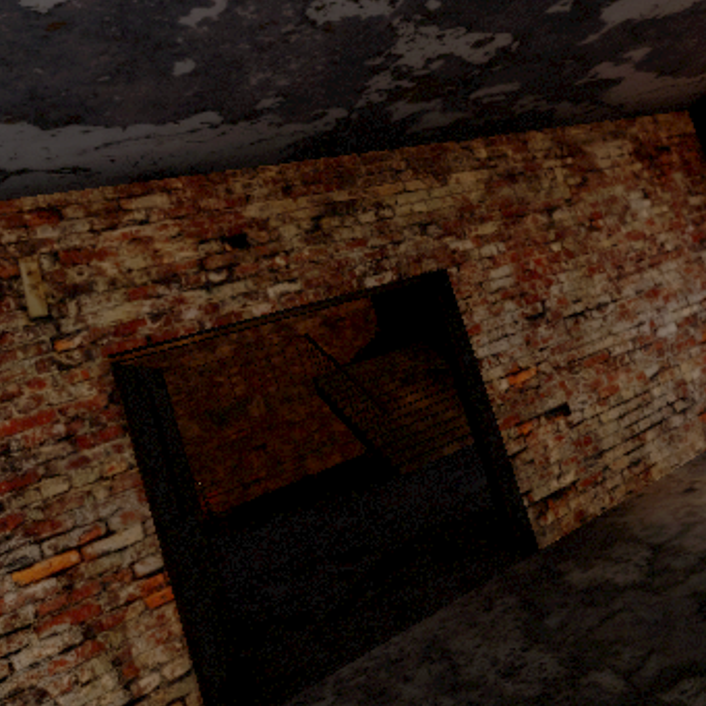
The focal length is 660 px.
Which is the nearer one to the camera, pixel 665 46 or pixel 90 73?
pixel 90 73

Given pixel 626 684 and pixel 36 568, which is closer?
pixel 626 684

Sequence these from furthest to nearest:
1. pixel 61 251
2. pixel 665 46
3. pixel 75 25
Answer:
pixel 665 46, pixel 61 251, pixel 75 25

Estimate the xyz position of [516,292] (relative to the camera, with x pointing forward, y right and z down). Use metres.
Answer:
(5.21, 1.34, -0.51)

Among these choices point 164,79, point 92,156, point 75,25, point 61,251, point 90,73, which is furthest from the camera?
point 61,251

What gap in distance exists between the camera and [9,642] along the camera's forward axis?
146 inches

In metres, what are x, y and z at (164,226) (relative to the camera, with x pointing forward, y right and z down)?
(4.26, -1.15, -0.82)

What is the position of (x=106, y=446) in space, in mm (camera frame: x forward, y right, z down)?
(3986, -1335, 480)

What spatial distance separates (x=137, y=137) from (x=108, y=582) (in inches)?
93.6

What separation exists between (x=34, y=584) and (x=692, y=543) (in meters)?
3.72

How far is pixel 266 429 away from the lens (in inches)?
533

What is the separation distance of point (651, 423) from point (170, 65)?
15.3ft

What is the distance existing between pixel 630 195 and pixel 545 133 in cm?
107

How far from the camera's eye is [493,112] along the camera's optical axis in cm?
477

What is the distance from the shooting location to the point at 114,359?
425 centimetres

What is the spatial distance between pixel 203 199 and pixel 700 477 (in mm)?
4315

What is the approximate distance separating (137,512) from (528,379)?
9.44 ft

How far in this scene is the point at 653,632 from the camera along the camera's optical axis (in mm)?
3274

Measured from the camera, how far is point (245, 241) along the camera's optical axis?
4.44 m

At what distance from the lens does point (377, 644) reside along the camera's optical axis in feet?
14.5

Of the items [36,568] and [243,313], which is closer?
[36,568]

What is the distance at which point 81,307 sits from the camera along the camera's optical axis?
159 inches

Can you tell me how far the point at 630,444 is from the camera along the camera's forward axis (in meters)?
5.43
